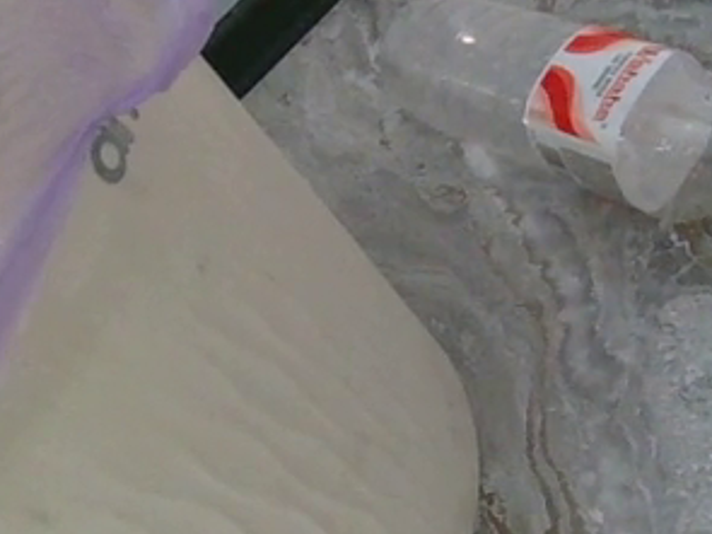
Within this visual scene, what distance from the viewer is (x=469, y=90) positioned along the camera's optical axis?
1.391ft

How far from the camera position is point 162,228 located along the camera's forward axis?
217 mm

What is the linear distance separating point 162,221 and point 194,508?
7.7 centimetres

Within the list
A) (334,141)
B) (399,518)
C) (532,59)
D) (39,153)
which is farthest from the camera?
(334,141)

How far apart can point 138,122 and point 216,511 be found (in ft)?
0.346

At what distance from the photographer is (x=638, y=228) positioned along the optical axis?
0.404 metres

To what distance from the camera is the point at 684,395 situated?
35.6 centimetres

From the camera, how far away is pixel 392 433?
31.9 cm

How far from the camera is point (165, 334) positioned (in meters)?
0.222

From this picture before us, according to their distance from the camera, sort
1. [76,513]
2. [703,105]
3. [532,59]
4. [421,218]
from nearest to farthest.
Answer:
[76,513], [703,105], [532,59], [421,218]

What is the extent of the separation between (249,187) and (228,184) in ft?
0.037

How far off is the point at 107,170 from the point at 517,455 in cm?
23.7

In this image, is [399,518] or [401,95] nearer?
[399,518]

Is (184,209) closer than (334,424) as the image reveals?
Yes

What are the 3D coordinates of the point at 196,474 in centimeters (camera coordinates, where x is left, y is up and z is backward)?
(4.0, -5.3, -24.2)

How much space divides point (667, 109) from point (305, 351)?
0.182 m

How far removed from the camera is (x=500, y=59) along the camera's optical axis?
16.23 inches

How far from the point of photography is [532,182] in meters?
0.450

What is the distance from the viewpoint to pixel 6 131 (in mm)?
174

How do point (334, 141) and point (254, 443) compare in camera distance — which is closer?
point (254, 443)

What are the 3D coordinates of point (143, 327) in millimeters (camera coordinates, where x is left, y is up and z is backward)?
(48, -14, -216)

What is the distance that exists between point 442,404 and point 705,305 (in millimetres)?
113

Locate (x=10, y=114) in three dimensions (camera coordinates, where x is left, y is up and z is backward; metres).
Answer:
(0.063, 0.028, -0.175)
